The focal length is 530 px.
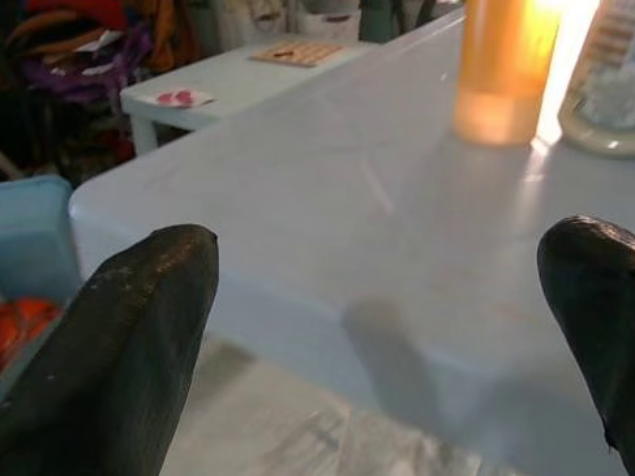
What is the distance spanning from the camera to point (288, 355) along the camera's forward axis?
21.9cm

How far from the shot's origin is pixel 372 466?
966 mm

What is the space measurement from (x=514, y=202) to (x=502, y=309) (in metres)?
0.087

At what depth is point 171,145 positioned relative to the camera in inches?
12.56

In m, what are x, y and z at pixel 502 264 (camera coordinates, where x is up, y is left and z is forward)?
(-0.011, -0.079, 0.223)

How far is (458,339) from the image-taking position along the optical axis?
0.186 m

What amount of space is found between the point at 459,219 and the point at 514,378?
0.321 ft

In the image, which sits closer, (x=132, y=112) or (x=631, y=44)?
(x=631, y=44)

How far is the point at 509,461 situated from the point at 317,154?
19.3 centimetres

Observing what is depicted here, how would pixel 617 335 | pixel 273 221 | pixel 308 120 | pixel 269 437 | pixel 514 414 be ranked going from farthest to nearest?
pixel 269 437, pixel 308 120, pixel 273 221, pixel 514 414, pixel 617 335

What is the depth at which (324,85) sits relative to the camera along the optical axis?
0.420m

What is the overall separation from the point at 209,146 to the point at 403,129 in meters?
0.124

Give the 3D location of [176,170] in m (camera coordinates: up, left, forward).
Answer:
(0.037, 0.076, 0.293)

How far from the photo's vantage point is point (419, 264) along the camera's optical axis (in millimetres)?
223

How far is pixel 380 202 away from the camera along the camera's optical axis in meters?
0.265

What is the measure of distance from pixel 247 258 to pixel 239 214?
3.6cm

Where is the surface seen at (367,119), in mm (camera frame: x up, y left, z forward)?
(81, -34, 359)

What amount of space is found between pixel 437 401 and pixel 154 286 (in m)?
0.141

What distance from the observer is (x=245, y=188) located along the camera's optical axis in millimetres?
276

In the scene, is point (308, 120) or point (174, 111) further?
point (174, 111)

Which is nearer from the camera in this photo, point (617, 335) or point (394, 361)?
point (617, 335)

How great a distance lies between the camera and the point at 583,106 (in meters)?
0.304

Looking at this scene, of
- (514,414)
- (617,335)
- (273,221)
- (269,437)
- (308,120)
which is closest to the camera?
(617,335)
